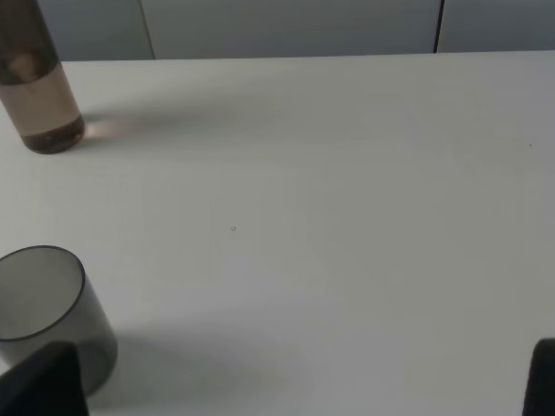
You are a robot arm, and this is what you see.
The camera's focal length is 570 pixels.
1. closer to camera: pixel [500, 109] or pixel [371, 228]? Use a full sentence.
Of pixel [500, 109] and pixel [371, 228], the lower depth value goes to pixel [371, 228].
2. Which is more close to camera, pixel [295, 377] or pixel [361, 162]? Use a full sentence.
Pixel [295, 377] and pixel [361, 162] differ in depth, and the closer of them is pixel [295, 377].
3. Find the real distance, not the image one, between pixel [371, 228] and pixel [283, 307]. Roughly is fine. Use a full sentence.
A string stretched from pixel [371, 228] to pixel [283, 307] would measure 105 mm.
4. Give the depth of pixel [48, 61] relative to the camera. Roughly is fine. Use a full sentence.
Pixel [48, 61] lies at roughly 531 mm from the camera.
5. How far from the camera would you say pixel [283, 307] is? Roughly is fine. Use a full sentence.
Pixel [283, 307] lies at roughly 405 mm from the camera.
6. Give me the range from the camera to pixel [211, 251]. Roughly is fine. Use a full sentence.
The camera depth at pixel [211, 251] is 451 mm.
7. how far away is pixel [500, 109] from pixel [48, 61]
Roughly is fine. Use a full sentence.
Pixel [48, 61] and pixel [500, 109] are 435 mm apart.
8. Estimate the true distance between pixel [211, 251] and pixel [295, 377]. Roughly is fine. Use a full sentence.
The segment joining pixel [211, 251] and pixel [295, 377] has a length of 130 mm.
